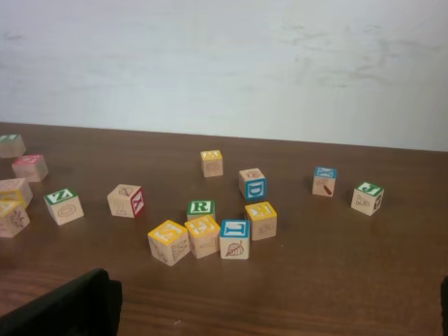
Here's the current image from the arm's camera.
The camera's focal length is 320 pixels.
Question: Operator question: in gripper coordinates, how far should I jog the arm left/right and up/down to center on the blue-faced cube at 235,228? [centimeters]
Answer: Left: 3.5 centimeters / down: 12.4 centimeters.

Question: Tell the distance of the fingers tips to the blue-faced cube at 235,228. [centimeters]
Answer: 24.8 centimeters.

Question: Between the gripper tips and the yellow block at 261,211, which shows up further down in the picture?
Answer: The gripper tips.

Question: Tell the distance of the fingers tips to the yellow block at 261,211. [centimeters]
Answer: 27.5 centimeters.

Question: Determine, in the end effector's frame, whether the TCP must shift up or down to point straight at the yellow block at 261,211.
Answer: Down.

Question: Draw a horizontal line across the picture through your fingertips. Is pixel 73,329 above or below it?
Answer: Below.

